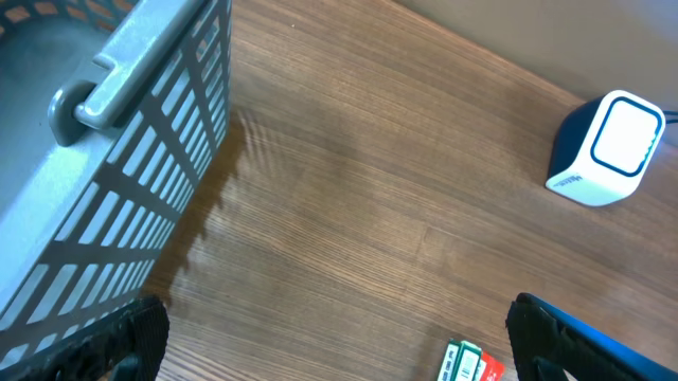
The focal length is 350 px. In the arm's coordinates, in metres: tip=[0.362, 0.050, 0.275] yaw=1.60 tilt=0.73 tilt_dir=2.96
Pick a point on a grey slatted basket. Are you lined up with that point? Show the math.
Grey slatted basket: at (113, 96)
Spot straight below the gripper: (289, 288)
Gap right in the image ≈ -0.069 m
Gap up in the image ≈ 0.063 m
Image right, in the arm's axes = (cos(yaw), sin(yaw)) = (cos(1.60), sin(1.60)) = (-0.029, 1.000)
Image up, in the arm's axes = (-sin(yaw), cos(yaw)) = (-1.000, -0.029)
Move = gap right × image right + gap up × image up = -0.069 × (-0.029, 1.000) + 0.063 × (-1.000, -0.029) = (-0.061, -0.071) m
New position = tip + move = (0.362, 0.050) + (-0.061, -0.071) = (0.301, -0.021) m
Length of the move = √((-0.061)² + (-0.071)²) = 0.094 m
Lined up (within 0.02 m)? 0.094 ≥ 0.02, so no
